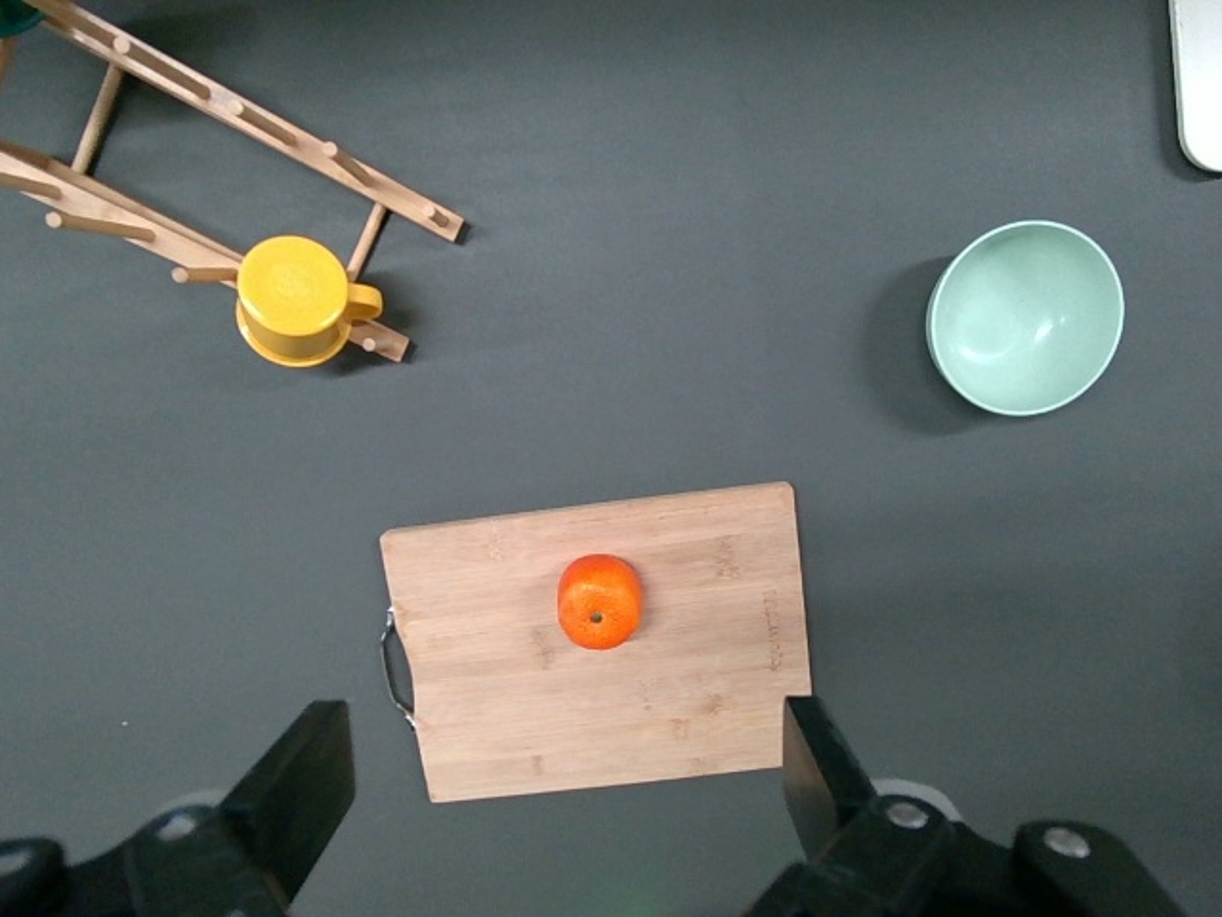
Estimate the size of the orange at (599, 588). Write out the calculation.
True span ≈ 7.0 cm
Endpoints: (599, 554), (599, 648)
Apparent span = 648 - 554 = 94 px
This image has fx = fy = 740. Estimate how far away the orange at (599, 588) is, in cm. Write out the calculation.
Depth = focal length · true span / apparent span = 740 · 7.0 / 94 = 55.1 cm
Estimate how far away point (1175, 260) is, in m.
0.558
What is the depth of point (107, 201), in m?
0.497
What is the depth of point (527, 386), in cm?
58.2
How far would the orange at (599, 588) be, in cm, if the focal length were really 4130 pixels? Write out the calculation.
Depth = focal length · true span / apparent span = 4130 · 7.0 / 94 = 307.6 cm
